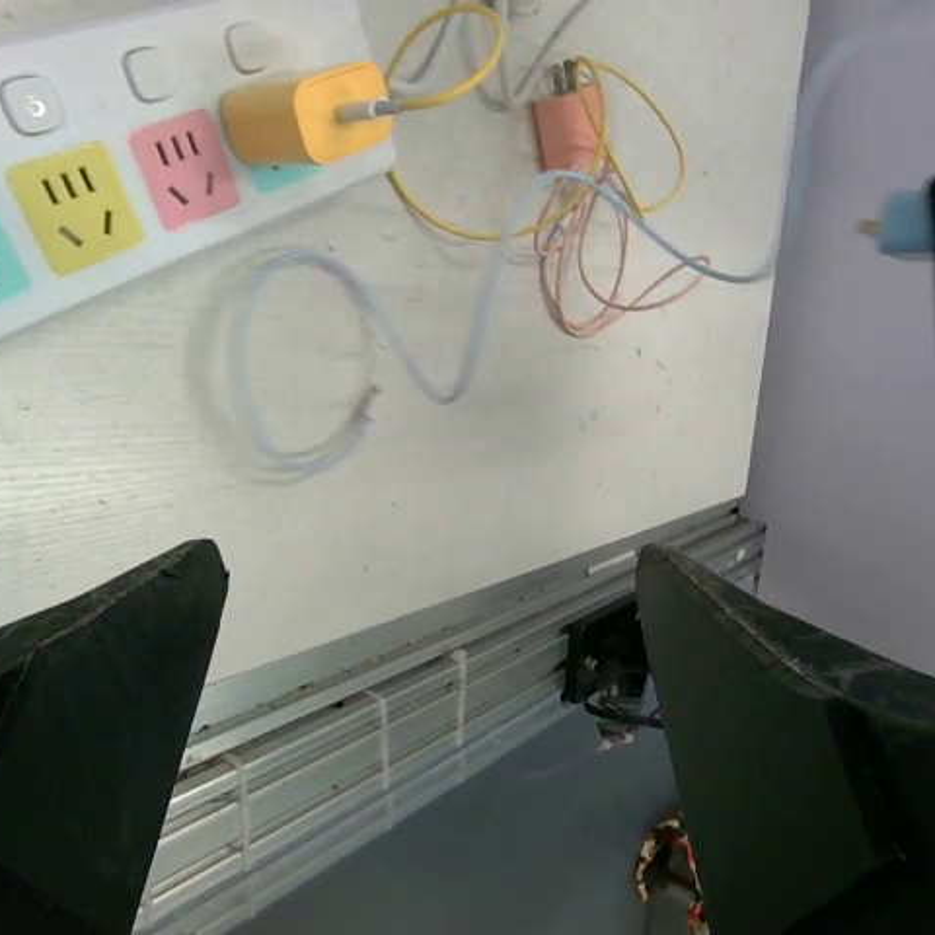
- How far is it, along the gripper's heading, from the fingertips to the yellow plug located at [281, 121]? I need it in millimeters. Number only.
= 171
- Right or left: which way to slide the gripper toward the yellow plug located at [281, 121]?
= left
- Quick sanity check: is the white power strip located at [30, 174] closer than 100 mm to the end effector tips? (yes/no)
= no
